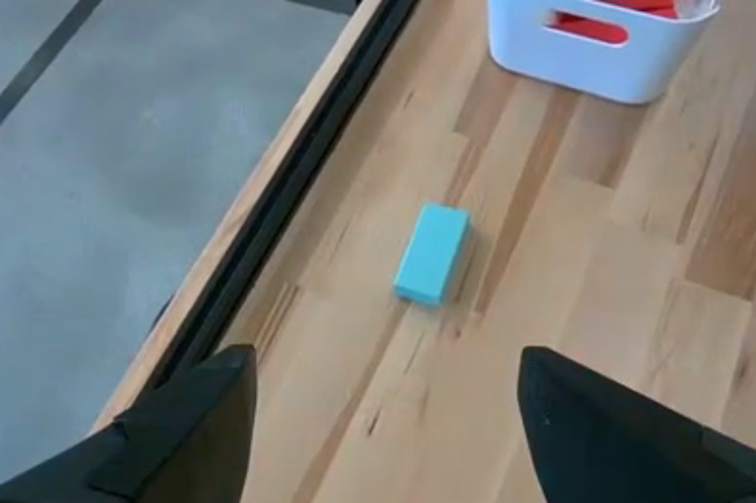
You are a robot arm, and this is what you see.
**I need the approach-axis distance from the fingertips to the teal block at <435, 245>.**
Still 10.4 in.

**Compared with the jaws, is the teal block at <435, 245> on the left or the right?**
Right, no doubt.

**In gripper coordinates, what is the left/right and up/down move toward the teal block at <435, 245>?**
It's 1.8 in right and 2.4 in down.

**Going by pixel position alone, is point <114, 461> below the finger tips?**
Yes.

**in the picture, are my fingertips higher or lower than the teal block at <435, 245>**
The fingertips are lower in the picture.

